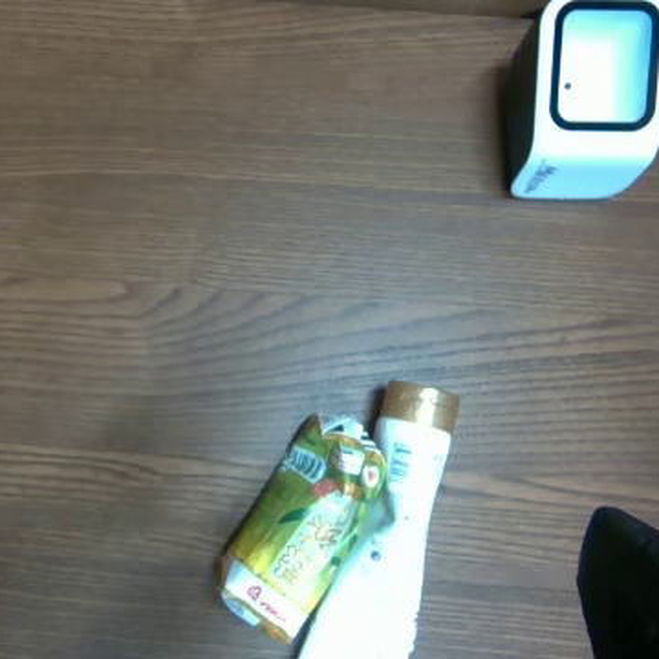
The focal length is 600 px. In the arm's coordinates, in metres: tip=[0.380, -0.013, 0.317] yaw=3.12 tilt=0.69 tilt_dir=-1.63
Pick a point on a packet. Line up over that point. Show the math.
Packet: at (286, 551)
Going straight down, the gripper lands at: (242, 489)
Offset right in the image ≈ 0.027 m
Offset up in the image ≈ -0.035 m
Image right, in the arm's axes = (cos(yaw), sin(yaw)) = (cos(3.12), sin(3.12)) = (-1.000, 0.022)
Image up, in the arm's axes = (-sin(yaw), cos(yaw)) = (-0.022, -1.000)
Move = offset right × image right + offset up × image up = 0.027 × (-1.000, 0.022) + (-0.035) × (-0.022, -1.000) = (-0.026, 0.036) m
New position = tip + move = (0.380, -0.013) + (-0.026, 0.036) = (0.354, 0.023) m
Distance to move = √((-0.026)² + 0.036²) = 0.044 m
Already lined up (within 0.02 m)? 0.044 ≥ 0.02, so no
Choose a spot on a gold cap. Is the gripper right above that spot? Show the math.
Gold cap: at (416, 403)
Going straight down, the gripper lands at: (242, 489)
Offset right in the image ≈ 0.109 m
Offset up in the image ≈ 0.054 m
Image right, in the arm's axes = (cos(yaw), sin(yaw)) = (cos(3.12), sin(3.12)) = (-1.000, 0.022)
Image up, in the arm's axes = (-sin(yaw), cos(yaw)) = (-0.022, -1.000)
Move = offset right × image right + offset up × image up = 0.109 × (-1.000, 0.022) + 0.054 × (-0.022, -1.000) = (-0.110, -0.052) m
New position = tip + move = (0.380, -0.013) + (-0.110, -0.052) = (0.270, -0.065) m
Distance to move = √((-0.110)² + (-0.052)²) = 0.122 m
Lined up (within 0.02 m)? 0.122 ≥ 0.02, so no
